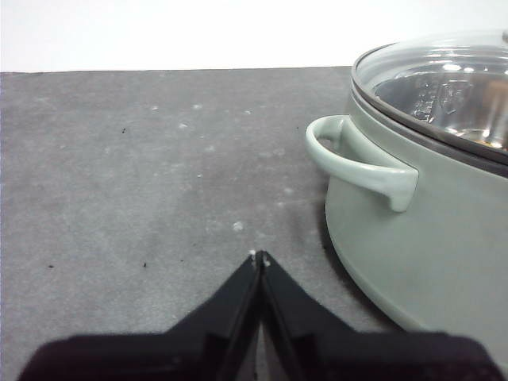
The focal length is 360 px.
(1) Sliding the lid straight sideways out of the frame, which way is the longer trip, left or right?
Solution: left
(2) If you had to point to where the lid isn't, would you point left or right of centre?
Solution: left
